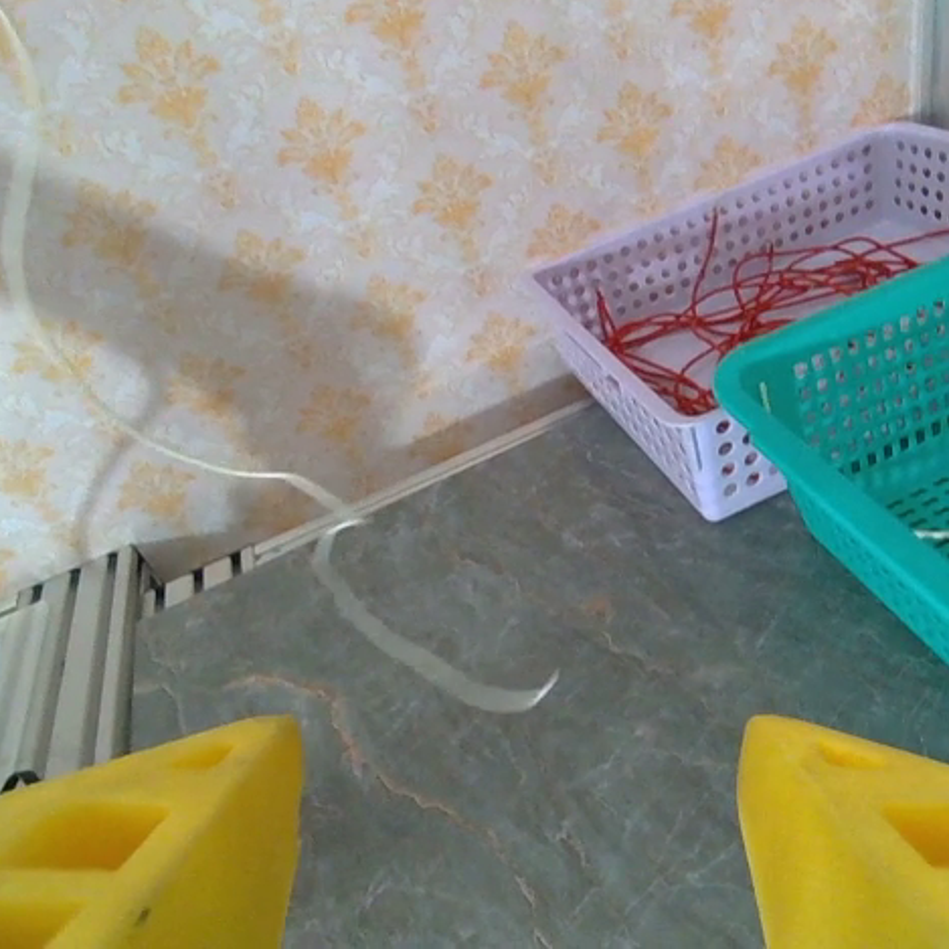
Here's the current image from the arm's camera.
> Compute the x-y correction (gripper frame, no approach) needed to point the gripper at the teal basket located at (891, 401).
right: 19.9 cm, then down: 8.6 cm
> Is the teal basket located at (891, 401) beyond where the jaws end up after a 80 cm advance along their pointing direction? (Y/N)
N
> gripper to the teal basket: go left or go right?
right
